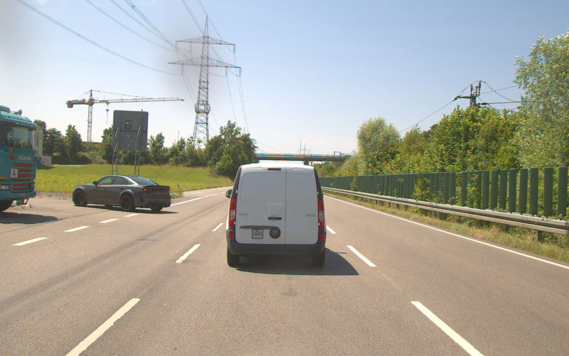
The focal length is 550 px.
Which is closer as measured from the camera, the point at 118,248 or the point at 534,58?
the point at 118,248

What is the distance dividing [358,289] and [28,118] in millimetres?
15931

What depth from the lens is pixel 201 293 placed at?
7193mm

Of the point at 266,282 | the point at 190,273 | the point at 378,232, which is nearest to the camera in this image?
the point at 266,282

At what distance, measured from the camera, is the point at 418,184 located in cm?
2587

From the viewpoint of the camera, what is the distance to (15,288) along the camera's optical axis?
24.8 ft

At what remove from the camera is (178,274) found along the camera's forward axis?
8.66 m

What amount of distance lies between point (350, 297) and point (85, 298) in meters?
3.36

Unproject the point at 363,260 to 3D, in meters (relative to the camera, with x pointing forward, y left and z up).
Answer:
(10.50, -1.51, -1.50)

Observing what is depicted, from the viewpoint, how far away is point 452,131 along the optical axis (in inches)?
1094

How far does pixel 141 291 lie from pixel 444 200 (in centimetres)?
1683

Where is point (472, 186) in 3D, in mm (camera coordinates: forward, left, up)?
(18943, -6520, -291)

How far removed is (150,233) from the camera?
591 inches

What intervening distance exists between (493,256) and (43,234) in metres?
10.9

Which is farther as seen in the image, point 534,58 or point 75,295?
point 534,58

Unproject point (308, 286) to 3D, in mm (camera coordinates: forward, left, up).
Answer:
(8056, -346, -1510)

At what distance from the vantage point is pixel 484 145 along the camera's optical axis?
24189mm

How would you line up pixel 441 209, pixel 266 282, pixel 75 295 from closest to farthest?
1. pixel 75 295
2. pixel 266 282
3. pixel 441 209

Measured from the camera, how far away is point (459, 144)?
27.1 metres

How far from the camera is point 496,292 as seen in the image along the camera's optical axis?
760 centimetres

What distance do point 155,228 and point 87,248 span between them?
16.1ft

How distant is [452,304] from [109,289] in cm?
450

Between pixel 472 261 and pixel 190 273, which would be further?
pixel 472 261
